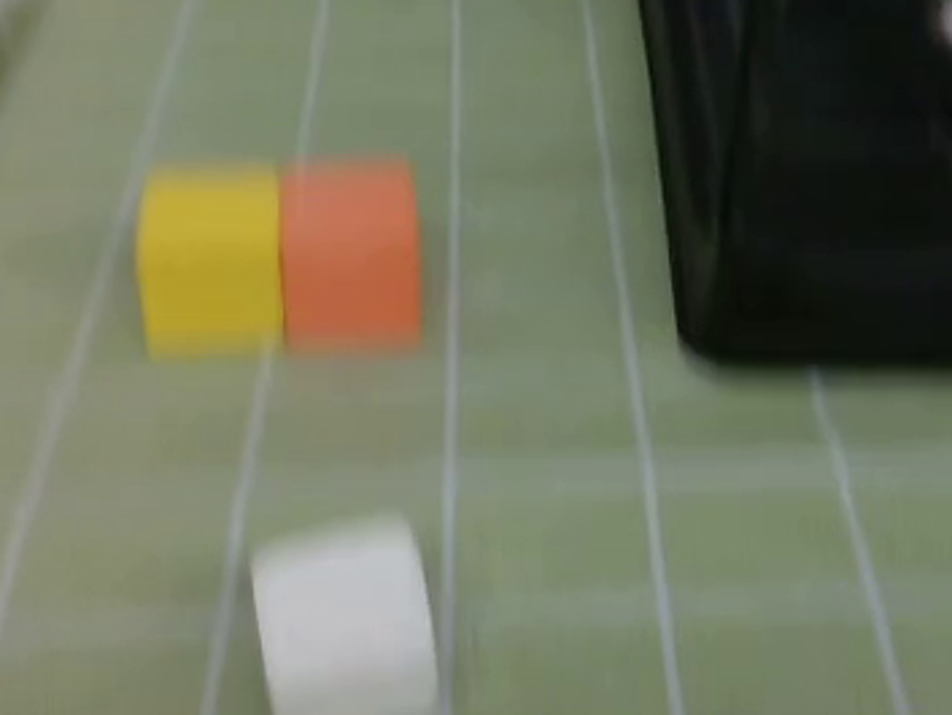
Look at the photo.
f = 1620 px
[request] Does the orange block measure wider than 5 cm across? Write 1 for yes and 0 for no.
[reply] 0
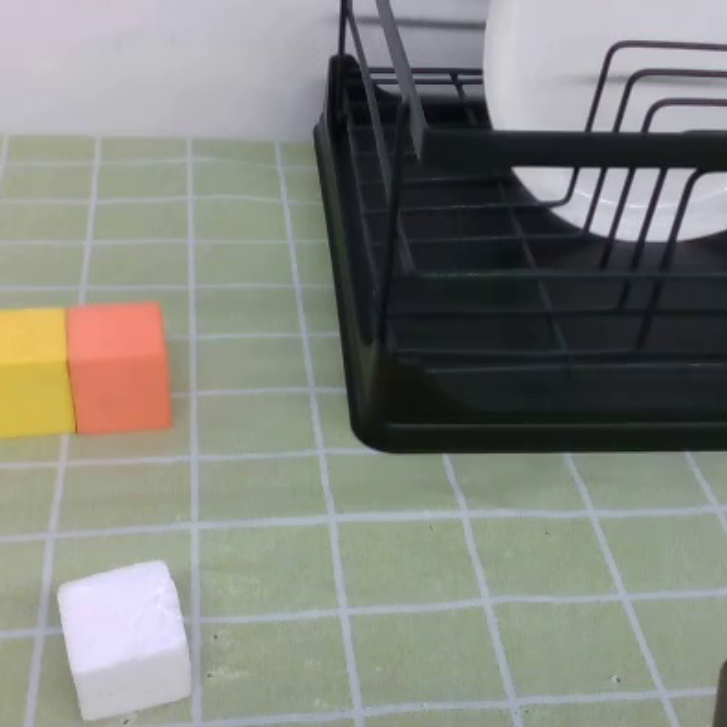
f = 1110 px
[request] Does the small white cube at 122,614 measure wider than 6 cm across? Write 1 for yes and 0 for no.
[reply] 0
